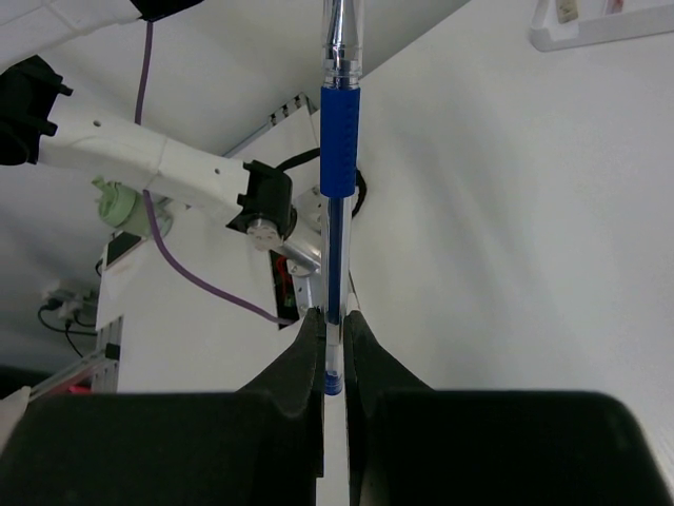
**Question:** i need the depth for the spot at x=147, y=121
**Answer:** 79.2cm

**Question:** How far off is the spot at x=569, y=374 from whoever took this picture?
**Answer:** 38.0cm

**Question:** What's the range from the camera to the spot at x=224, y=376?
**Answer:** 61.5cm

**Question:** Estimate how far from the lens the spot at x=315, y=299 is.
**Answer:** 56.5cm

**Question:** In three-dimensional space, how far apart are the spot at x=623, y=151 and the spot at x=315, y=299?
**Answer:** 39.6cm

**Question:** Which is farther away in this picture, the spot at x=154, y=348 or the spot at x=548, y=377?
**Answer:** The spot at x=154, y=348

**Question:** For the log: distance between the spot at x=147, y=121 and the spot at x=224, y=376?
**Answer:** 51.4cm

**Question:** Compute the depth of the spot at x=623, y=151 in camera coordinates.
**Answer:** 42.7cm

